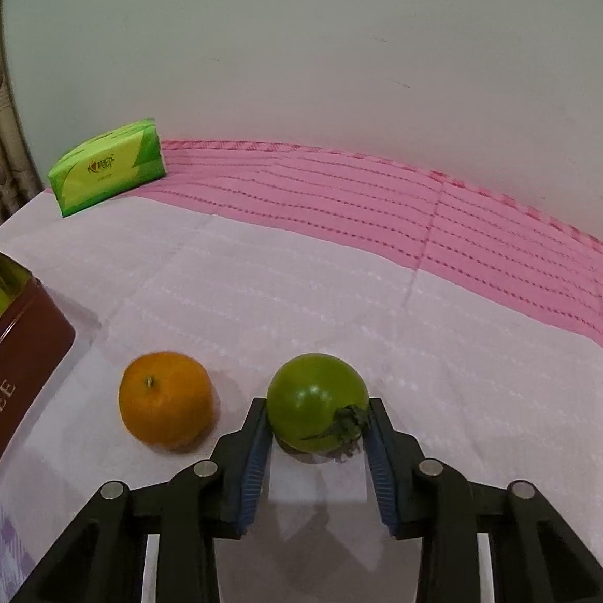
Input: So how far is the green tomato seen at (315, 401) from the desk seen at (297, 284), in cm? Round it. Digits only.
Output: 9
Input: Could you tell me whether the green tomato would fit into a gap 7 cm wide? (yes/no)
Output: yes
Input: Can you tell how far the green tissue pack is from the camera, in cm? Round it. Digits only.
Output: 25
